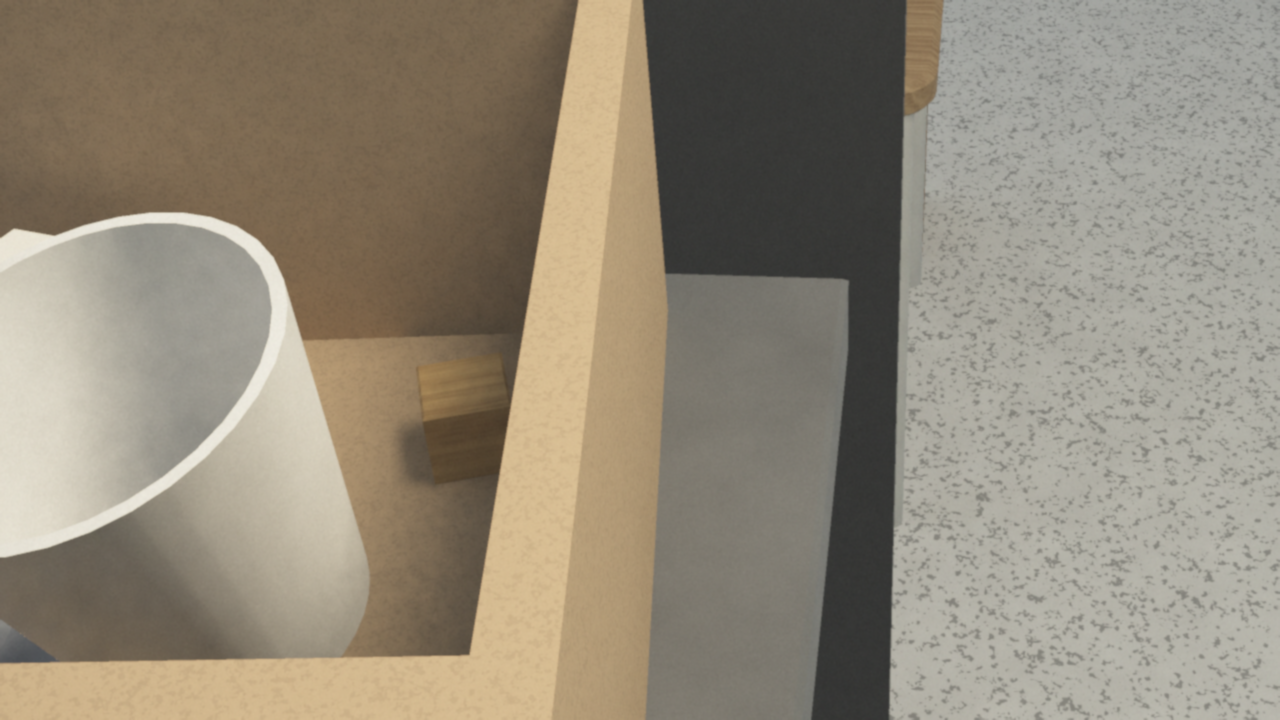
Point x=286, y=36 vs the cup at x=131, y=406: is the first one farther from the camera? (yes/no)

yes

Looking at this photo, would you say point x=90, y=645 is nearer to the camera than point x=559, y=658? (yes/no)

no

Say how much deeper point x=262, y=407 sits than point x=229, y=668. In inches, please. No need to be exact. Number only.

2

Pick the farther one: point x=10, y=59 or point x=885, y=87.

point x=885, y=87

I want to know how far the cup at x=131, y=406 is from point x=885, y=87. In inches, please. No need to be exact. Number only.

18

